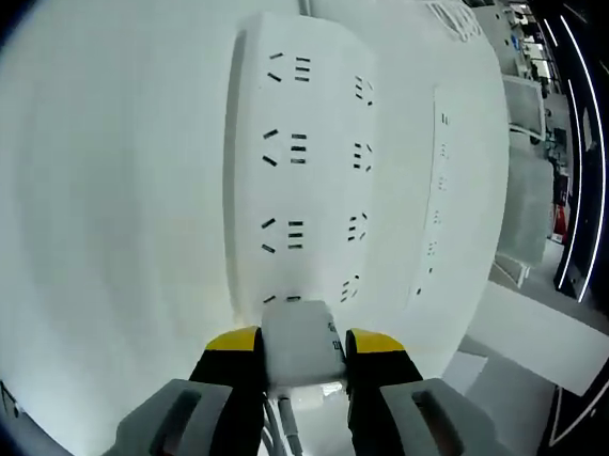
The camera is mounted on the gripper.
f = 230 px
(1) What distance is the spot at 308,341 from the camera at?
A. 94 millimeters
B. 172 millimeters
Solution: A.
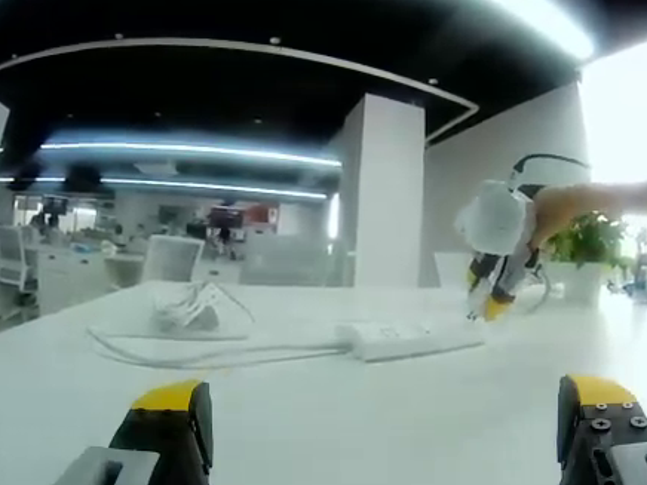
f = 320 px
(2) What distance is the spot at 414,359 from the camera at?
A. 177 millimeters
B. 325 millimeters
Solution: B.
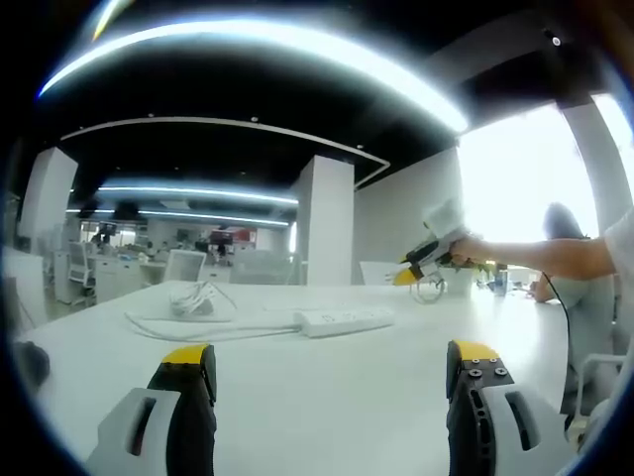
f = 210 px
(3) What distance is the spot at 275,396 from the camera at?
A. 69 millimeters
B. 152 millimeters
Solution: B.
